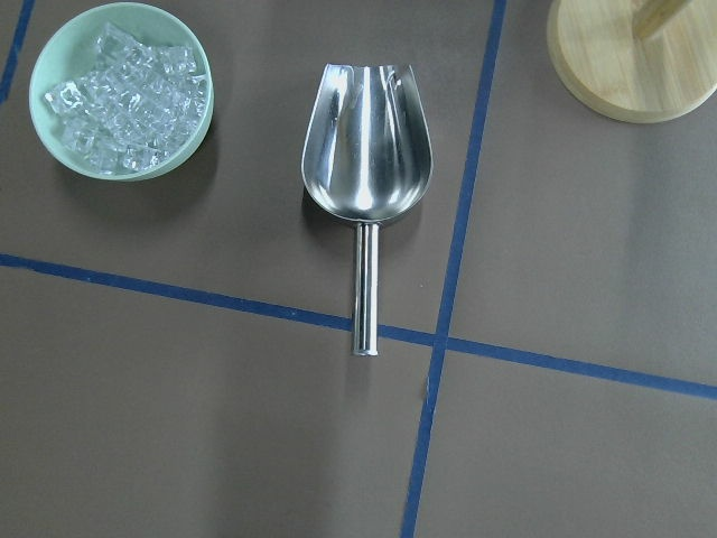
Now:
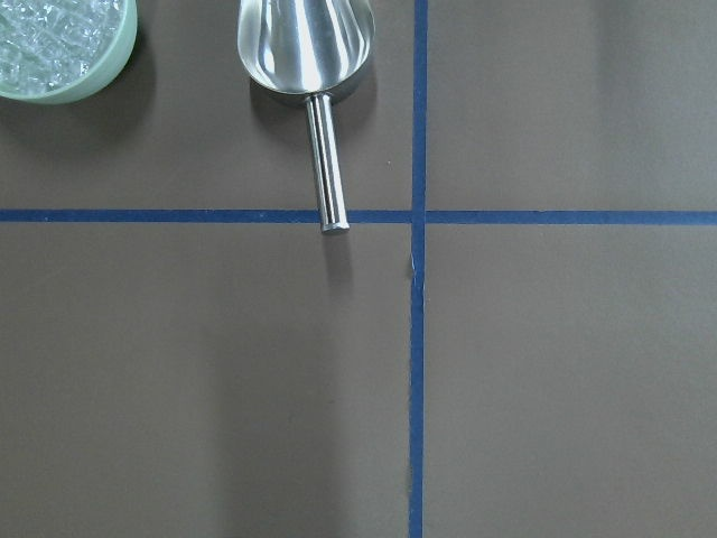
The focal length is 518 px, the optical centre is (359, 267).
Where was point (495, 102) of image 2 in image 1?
[529, 247]
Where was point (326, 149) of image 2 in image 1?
[368, 276]
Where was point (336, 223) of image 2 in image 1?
[366, 350]
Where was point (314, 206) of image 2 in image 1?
[344, 314]
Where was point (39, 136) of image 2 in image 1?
[97, 199]
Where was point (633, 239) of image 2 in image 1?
[637, 399]
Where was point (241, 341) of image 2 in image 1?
[253, 430]
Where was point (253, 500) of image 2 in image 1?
out of view
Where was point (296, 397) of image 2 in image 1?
[295, 494]
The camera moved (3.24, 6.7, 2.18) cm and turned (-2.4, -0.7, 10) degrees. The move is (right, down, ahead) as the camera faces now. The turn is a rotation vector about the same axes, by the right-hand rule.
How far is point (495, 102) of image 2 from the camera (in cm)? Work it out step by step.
Same point in image 1: (529, 247)
Lens distortion: small
Without the rotation = (529, 247) rotated by (2.4, 0.7, -10) degrees = (529, 195)
Shift in y = 195 - 102 = 93 px
Pixels from centre = 195 - 267 = -72 px
Depth = (focal length * move down - pixels from centre * move ahead) / shift = (518 * 6.7 - (-72) * 2.18) / 93 = (3470.6 - (-156.96)) / 93 = 3627.56 / 93 = 39.0 cm
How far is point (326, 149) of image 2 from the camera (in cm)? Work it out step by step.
Same point in image 1: (368, 276)
Lens distortion: small
Without the rotation = (368, 276) rotated by (2.4, 0.7, -10) degrees = (374, 252)
Shift in y = 252 - 149 = 103 px
Pixels from centre = 252 - 267 = -15 px
Depth = (focal length * move down - pixels from centre * move ahead) / shift = (518 * 6.7 - (-15) * 2.18) / 103 = (3470.6 - (-32.7)) / 103 = 3503.3 / 103 = 34.0 cm
